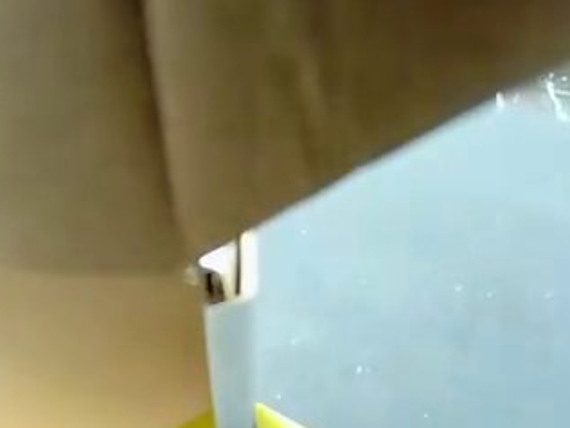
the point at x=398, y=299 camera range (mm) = 235
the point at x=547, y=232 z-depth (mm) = 250
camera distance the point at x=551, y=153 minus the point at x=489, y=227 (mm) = 69
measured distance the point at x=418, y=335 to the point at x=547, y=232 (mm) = 151
